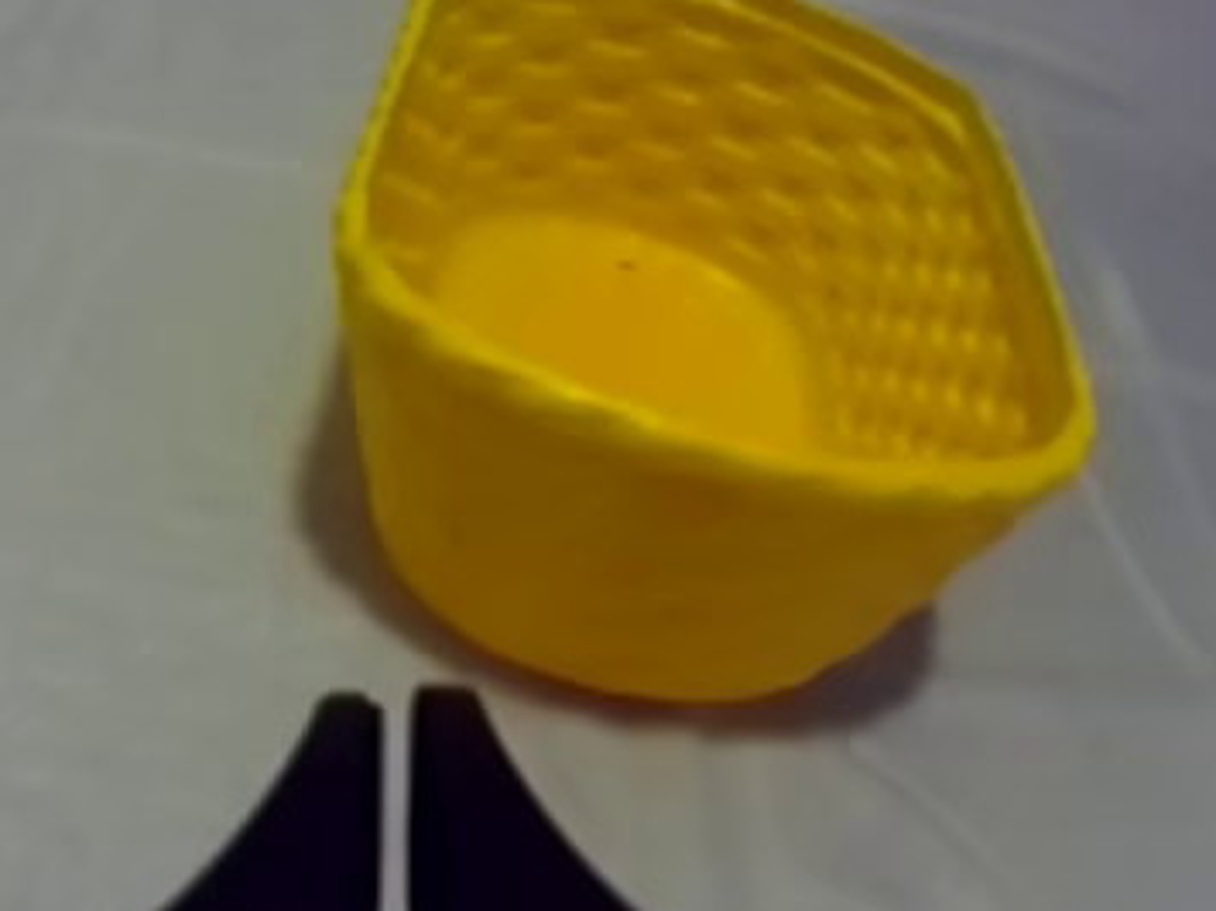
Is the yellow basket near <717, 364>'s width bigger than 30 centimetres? no
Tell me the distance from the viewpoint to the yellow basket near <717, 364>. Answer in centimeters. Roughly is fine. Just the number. 42
